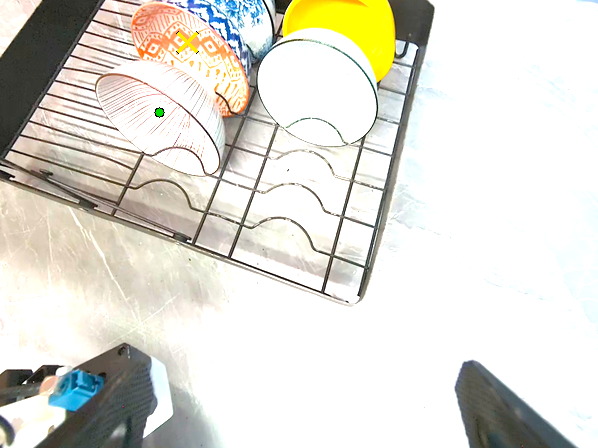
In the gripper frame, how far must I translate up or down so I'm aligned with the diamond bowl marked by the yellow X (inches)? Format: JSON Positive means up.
{"up_in": 3.4}
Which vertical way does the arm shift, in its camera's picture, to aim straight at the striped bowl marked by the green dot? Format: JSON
{"estimate": "up"}
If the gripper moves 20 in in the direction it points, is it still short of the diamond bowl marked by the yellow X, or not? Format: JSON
{"estimate": false}
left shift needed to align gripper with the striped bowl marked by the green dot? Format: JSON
{"estimate": true}
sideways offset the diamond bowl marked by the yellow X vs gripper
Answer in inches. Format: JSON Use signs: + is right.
{"right_in": -5.0}
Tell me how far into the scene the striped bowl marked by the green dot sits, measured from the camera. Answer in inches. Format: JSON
{"estimate_in": 12.2}
